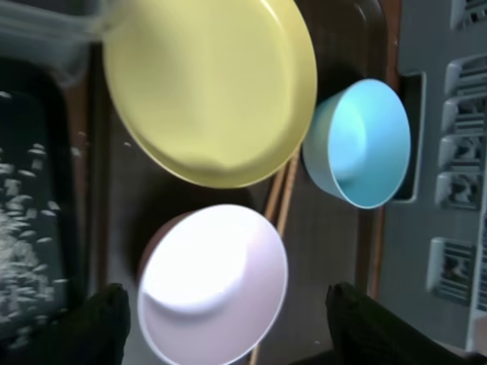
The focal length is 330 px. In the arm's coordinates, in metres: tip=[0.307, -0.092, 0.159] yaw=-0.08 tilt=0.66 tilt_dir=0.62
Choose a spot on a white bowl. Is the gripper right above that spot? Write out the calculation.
White bowl: at (215, 270)
Where the gripper would land: (107, 219)
Offset right in the image ~ 0.087 m
Offset up in the image ~ -0.049 m
Image right, in the arm's axes = (cos(yaw), sin(yaw)) = (cos(-0.08), sin(-0.08)) = (0.997, -0.080)
Image up, in the arm's axes = (-sin(yaw), cos(yaw)) = (0.080, 0.997)
Move = offset right * image right + offset up * image up = 0.087 * (0.997, -0.080) + (-0.049) * (0.080, 0.997) = (0.083, -0.056) m
New position = tip + move = (0.307, -0.092) + (0.083, -0.056) = (0.390, -0.148) m
Distance to move = sqrt(0.083**2 + (-0.056)**2) = 0.100 m
Lined up (within 0.02 m)? 0.100 >= 0.02, so no
